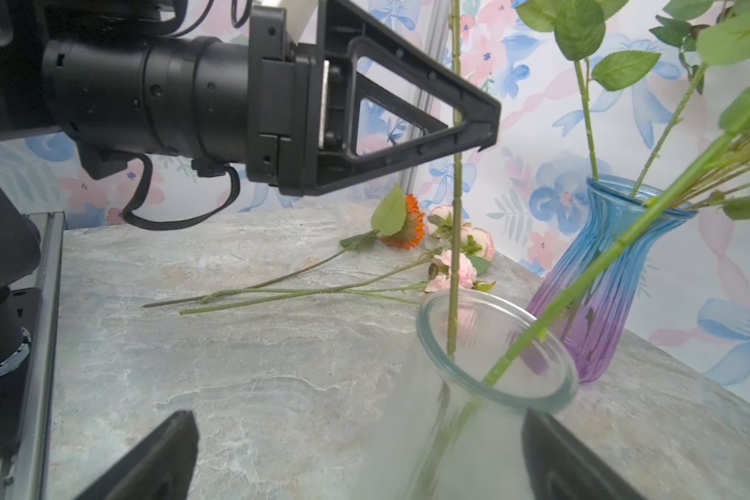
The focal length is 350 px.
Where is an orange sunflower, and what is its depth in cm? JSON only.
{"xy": [405, 239], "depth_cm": 64.0}
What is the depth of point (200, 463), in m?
0.276
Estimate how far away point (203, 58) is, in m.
0.161
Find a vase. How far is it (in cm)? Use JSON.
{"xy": [587, 330], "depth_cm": 40.2}
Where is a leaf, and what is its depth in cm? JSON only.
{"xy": [621, 68], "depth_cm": 33.0}
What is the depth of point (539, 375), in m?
0.151
